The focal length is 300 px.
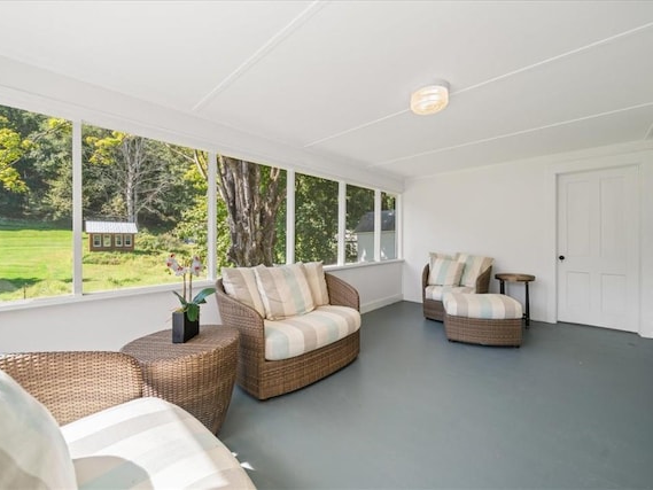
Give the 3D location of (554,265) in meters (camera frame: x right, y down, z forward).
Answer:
(3.10, 0.28, 3.86)

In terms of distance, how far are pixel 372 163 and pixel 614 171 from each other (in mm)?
3044

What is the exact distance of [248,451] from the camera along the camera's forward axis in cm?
167

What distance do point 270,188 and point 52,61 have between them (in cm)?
236

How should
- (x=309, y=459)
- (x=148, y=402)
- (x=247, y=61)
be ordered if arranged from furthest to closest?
(x=247, y=61) > (x=309, y=459) > (x=148, y=402)

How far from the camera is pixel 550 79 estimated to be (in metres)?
2.03

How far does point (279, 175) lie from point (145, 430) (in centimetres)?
340

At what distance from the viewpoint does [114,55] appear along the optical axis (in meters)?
1.93

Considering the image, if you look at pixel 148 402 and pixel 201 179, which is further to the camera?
pixel 201 179

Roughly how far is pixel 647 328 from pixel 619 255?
2.89ft

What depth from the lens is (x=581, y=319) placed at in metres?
3.75

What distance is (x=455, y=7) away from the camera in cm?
142

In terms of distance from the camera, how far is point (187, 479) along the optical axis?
2.94 ft

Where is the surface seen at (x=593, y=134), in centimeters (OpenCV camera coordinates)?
(292, -120, 308)

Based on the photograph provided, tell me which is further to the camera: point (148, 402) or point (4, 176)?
point (4, 176)

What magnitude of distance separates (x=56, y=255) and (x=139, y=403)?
1620 mm

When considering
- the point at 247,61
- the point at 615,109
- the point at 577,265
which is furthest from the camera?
the point at 577,265

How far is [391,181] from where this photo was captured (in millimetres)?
5243

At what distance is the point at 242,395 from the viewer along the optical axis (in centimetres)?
228

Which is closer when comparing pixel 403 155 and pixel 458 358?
pixel 458 358

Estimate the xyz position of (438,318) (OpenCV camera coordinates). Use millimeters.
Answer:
(1575, 1023, 4046)

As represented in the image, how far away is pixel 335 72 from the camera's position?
6.65 feet

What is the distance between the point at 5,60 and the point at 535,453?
3967 mm
